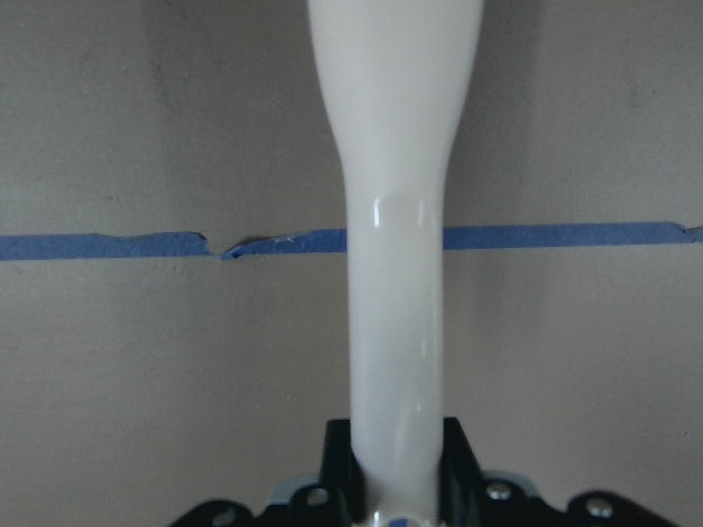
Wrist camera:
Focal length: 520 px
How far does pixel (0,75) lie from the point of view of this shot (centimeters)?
approx. 16.2 cm
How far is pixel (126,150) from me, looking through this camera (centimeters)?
approx. 17.6 cm
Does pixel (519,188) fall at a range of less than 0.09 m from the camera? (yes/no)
no
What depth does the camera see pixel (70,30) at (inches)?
approx. 6.2 in
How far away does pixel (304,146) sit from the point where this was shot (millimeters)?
approx. 180 mm
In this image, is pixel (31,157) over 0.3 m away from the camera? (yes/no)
no
